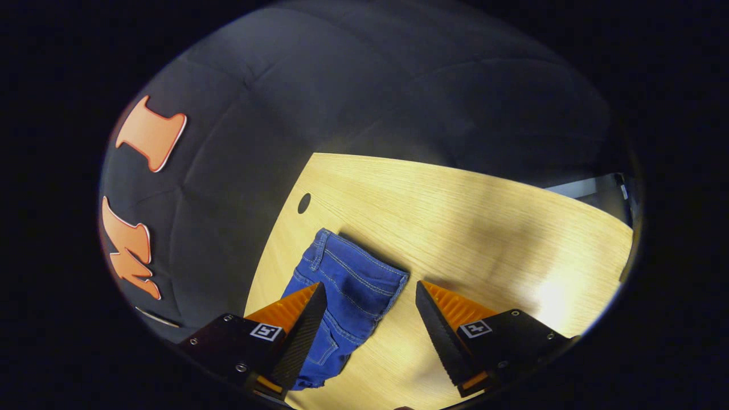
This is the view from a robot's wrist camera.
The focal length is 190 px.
Q1. Estimate how far from the lens the surface at (291, 313) is.
A1. roughly 0.089 metres

Q2. Estimate how far from the lens the surface at (289, 307) is.
A2. roughly 0.095 metres

Q3. Estimate the real-world distance between the surface at (289, 307) and the surface at (291, 313).
A3. roughly 0.007 metres

